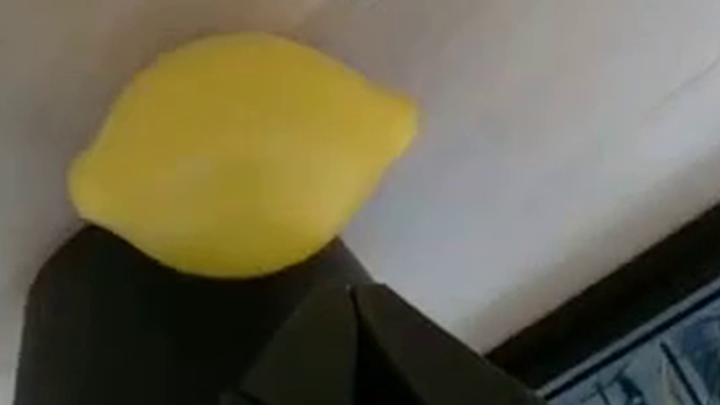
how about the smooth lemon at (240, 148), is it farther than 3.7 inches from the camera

yes

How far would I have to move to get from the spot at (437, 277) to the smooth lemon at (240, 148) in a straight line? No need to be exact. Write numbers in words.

five inches

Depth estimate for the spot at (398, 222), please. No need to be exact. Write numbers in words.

nine inches

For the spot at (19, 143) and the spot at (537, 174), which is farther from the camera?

the spot at (537, 174)

